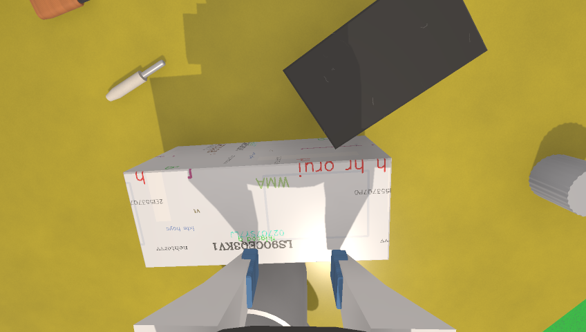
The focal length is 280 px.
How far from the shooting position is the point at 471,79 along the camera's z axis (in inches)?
7.37

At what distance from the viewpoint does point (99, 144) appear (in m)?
0.211

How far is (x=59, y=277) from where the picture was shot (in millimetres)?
246

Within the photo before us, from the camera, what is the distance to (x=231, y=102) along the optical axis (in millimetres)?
198

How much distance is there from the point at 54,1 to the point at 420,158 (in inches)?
10.39

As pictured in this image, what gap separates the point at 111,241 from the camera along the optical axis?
0.767ft

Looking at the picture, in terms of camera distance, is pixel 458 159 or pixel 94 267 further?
pixel 94 267

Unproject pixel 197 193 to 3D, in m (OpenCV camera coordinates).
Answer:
(-0.049, 0.014, 0.146)

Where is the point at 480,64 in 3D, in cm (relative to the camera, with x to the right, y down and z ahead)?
(12.3, -6.6, 18.4)

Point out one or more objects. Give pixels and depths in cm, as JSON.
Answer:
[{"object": "plug", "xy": [133, 81], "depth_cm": 19.0}, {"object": "box", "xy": [262, 202], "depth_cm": 14.6}, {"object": "cap", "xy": [561, 182], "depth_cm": 17.8}]

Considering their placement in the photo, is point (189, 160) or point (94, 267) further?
point (94, 267)

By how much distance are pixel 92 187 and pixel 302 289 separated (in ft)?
0.588

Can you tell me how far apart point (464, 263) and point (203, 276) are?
214 mm

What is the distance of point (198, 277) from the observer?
0.786 ft

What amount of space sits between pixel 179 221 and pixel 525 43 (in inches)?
9.35

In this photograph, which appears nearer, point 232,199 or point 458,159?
point 232,199

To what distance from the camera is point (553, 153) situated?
19.8 centimetres

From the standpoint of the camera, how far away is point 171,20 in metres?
0.185
